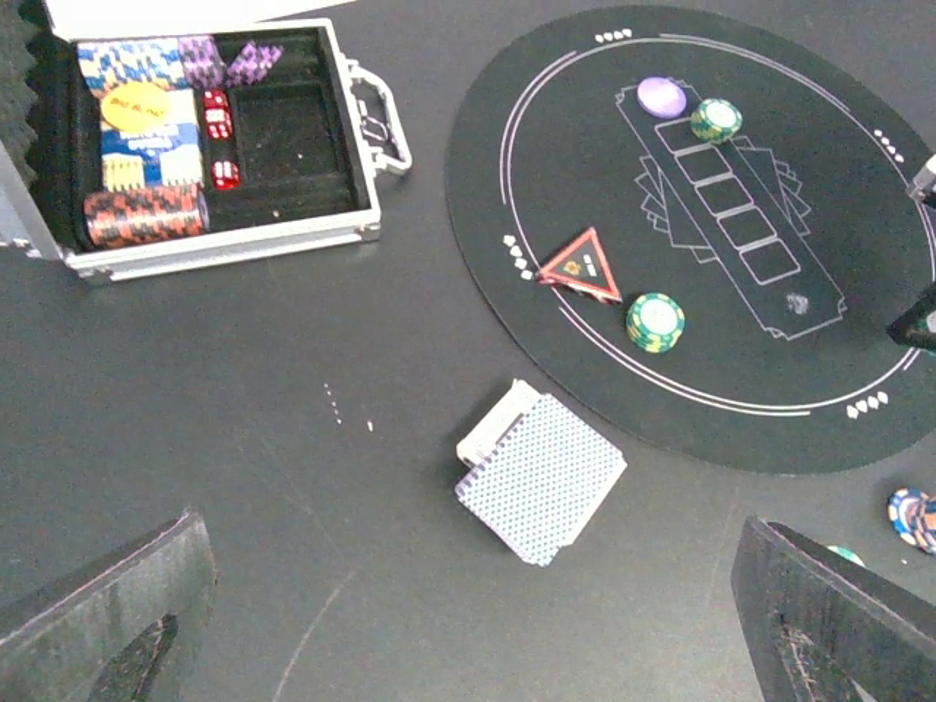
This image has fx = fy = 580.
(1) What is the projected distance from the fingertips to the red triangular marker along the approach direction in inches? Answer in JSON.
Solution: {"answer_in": 13.9}
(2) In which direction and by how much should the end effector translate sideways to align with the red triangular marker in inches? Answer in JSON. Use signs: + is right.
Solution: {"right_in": 3.1}
